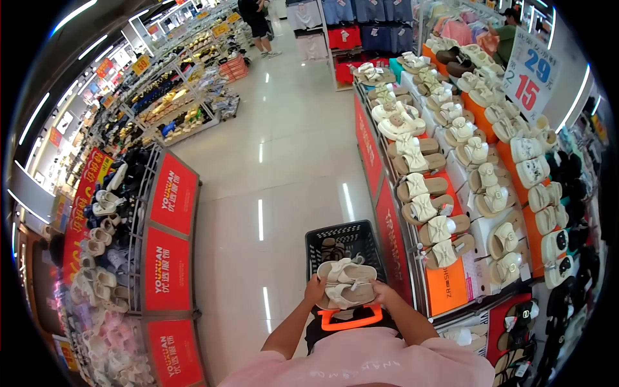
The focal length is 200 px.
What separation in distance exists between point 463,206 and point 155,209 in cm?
205.9

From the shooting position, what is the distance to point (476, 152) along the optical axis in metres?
0.56

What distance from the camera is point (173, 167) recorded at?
162.5 centimetres

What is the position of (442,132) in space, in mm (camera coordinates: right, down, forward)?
(583, -274, 708)

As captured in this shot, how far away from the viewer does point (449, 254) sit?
551mm

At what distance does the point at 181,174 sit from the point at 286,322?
73.29 inches

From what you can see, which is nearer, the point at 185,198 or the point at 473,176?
the point at 473,176

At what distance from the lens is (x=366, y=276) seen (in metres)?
0.69

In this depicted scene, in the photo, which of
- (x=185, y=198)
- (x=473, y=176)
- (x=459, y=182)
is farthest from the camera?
(x=185, y=198)

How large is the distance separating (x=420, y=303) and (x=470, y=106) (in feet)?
3.19

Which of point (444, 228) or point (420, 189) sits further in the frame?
point (420, 189)

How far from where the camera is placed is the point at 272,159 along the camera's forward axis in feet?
7.10

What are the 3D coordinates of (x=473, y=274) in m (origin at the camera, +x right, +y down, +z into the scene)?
(0.667, 0.328, 0.558)

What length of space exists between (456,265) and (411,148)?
0.52m

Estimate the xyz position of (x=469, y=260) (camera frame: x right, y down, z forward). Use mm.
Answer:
(654, 271, 587)

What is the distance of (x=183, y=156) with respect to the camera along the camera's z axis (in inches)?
91.37

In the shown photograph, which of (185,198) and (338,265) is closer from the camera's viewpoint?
(338,265)

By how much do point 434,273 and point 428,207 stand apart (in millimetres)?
258

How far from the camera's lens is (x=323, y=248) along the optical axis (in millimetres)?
1254

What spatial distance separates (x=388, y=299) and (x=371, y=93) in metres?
1.03

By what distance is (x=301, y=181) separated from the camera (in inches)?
86.48

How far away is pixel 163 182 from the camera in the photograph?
4.729 feet

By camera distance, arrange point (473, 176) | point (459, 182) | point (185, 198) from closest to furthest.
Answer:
point (473, 176) < point (459, 182) < point (185, 198)
